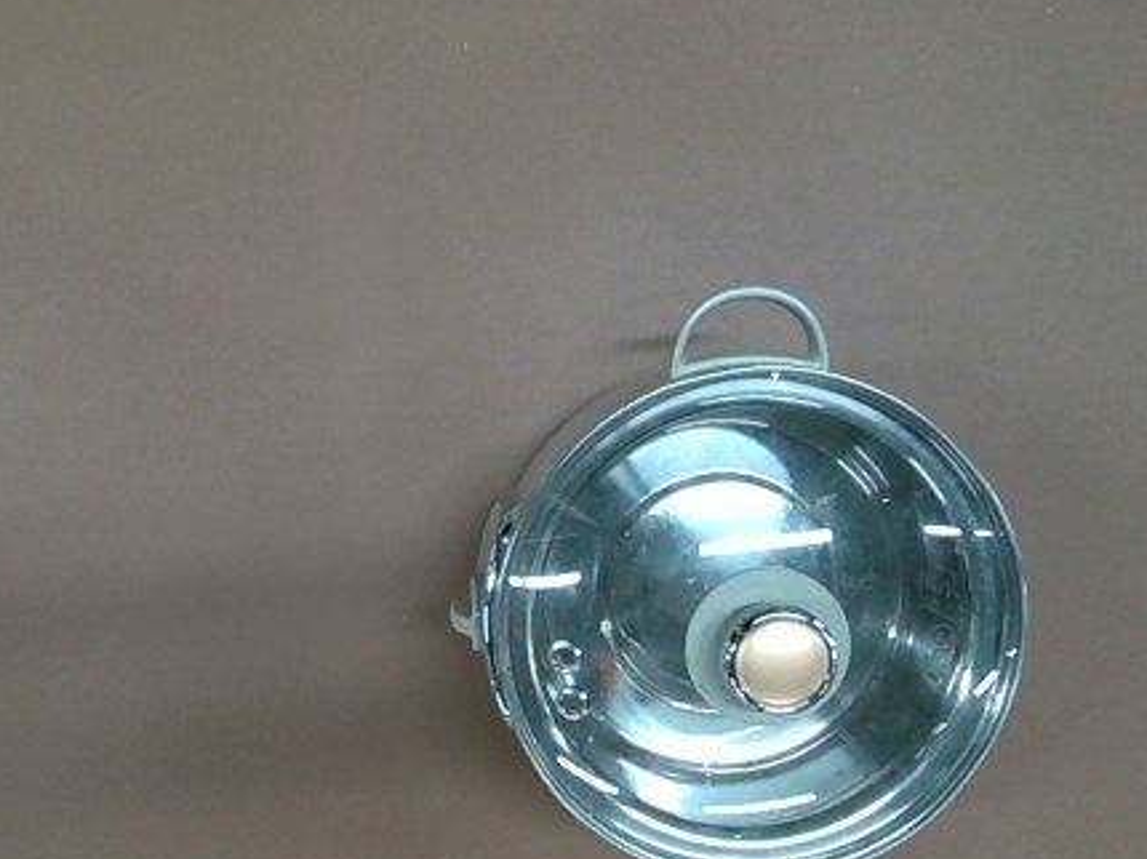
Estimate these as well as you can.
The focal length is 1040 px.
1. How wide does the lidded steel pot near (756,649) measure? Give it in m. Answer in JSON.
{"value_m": 0.250}
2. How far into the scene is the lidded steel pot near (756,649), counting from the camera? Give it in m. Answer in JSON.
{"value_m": 0.423}
